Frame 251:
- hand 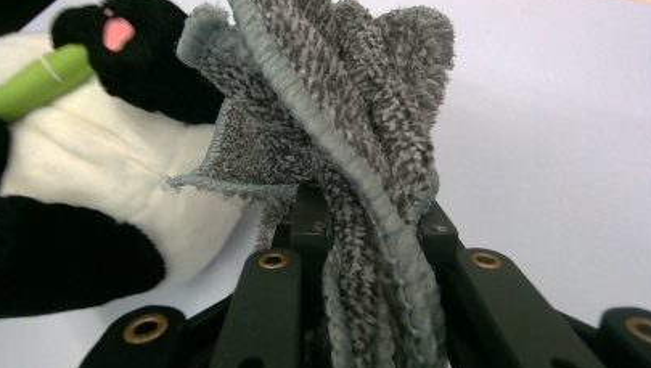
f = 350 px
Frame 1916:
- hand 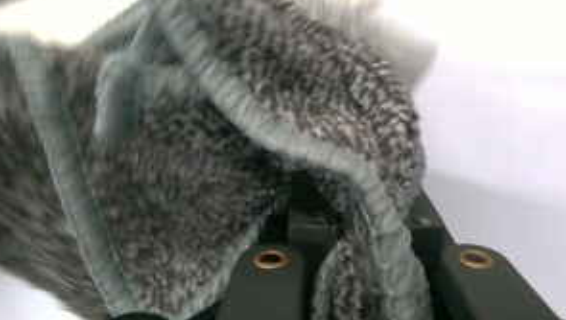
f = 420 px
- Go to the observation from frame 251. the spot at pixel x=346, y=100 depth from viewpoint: 8.5cm
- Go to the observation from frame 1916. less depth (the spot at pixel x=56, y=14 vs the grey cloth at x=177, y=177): the grey cloth at x=177, y=177
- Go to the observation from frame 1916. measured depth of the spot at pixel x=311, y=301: 7.3cm
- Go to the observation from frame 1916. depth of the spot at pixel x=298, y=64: 8.8cm
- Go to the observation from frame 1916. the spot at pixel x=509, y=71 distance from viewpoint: 19.7cm
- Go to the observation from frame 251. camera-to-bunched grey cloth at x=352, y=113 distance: 8.5cm
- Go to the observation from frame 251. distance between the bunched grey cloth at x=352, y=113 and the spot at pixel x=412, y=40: 3.8cm
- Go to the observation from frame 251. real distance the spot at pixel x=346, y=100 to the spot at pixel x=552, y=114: 18.8cm
